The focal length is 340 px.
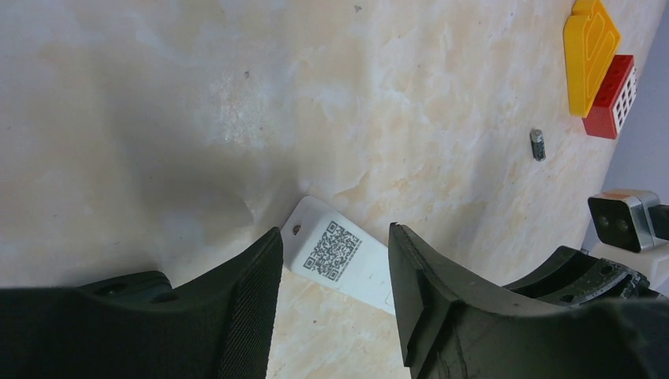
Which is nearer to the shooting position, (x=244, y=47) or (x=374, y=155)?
(x=244, y=47)

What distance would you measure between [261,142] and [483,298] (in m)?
0.106

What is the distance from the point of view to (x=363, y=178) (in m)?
0.197

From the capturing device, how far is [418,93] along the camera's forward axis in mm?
206

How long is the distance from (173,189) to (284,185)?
5.0 centimetres

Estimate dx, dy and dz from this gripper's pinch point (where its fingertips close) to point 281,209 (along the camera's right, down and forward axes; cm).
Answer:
(-2.9, -1.0, 1.7)

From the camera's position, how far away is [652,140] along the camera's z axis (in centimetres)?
60.5

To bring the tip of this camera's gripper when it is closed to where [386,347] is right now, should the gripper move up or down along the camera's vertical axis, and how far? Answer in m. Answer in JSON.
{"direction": "down", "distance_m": 0.110}

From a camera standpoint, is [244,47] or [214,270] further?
[244,47]

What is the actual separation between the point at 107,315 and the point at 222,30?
114 millimetres

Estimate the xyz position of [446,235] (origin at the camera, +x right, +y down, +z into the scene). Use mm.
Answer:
(90, 39, 288)

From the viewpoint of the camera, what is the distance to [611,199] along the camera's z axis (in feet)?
0.804

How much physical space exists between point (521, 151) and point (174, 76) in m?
0.321

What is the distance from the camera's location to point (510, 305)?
7.5cm

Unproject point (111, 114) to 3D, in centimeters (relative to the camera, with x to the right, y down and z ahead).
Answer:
(-7.4, -2.4, 10.9)

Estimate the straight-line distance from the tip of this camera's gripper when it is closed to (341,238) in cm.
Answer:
2.0

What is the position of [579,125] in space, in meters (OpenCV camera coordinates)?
(0.307, -0.082, 0.433)

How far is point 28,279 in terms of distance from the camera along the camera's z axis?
4.26 inches

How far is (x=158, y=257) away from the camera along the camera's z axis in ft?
0.438

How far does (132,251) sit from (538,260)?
536 mm

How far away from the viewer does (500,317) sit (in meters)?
0.052

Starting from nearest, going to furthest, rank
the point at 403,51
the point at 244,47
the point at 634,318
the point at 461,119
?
1. the point at 634,318
2. the point at 244,47
3. the point at 403,51
4. the point at 461,119

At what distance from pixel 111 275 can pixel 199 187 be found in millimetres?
44

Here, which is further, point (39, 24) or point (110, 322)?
point (39, 24)

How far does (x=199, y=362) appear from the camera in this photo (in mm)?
57

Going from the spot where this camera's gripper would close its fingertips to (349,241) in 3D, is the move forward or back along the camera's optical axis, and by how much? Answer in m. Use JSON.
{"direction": "forward", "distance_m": 0.024}

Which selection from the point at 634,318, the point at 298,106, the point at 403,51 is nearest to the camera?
the point at 634,318
